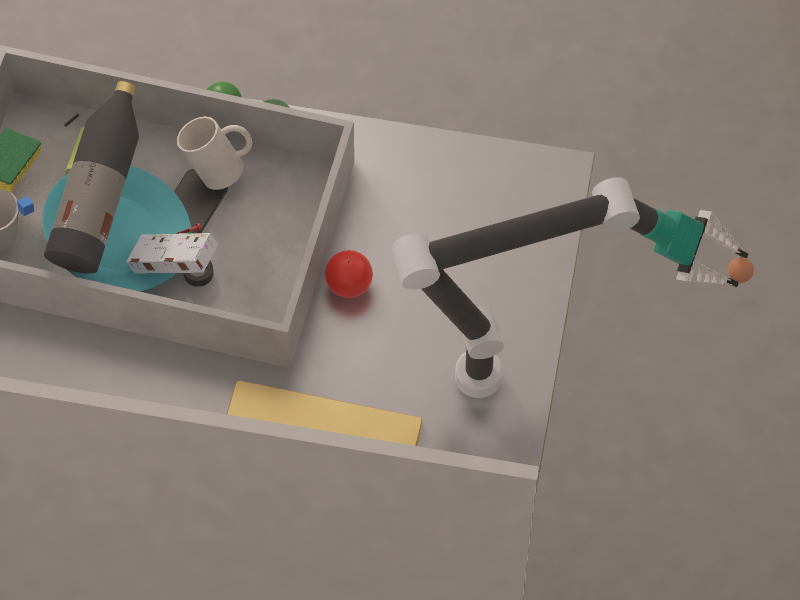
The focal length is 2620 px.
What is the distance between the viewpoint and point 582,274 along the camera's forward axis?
17.026ft

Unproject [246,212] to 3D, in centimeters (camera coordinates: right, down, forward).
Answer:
(-25.1, -14.3, 429.1)

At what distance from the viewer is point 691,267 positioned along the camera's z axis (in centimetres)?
397.4

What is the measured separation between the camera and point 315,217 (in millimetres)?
4287

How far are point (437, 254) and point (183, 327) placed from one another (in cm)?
54.9

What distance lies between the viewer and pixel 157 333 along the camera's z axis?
4167mm

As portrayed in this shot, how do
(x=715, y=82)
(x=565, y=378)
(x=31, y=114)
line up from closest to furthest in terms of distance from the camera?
(x=31, y=114) → (x=565, y=378) → (x=715, y=82)

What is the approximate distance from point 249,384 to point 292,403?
0.08 meters

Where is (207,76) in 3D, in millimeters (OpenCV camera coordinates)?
(-398, -462, 5415)

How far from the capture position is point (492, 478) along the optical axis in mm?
3481

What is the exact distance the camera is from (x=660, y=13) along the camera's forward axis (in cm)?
549.7

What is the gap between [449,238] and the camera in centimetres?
377.9

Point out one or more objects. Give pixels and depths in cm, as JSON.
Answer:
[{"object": "bottle", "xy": [95, 185], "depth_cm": 410.8}, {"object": "sponge", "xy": [16, 157], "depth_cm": 422.5}]

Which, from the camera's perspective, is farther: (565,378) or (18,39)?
(18,39)

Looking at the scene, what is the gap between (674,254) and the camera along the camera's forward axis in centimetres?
394.2

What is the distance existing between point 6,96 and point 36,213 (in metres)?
0.22

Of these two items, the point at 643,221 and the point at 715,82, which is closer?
the point at 643,221

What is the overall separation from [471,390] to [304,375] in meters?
0.27
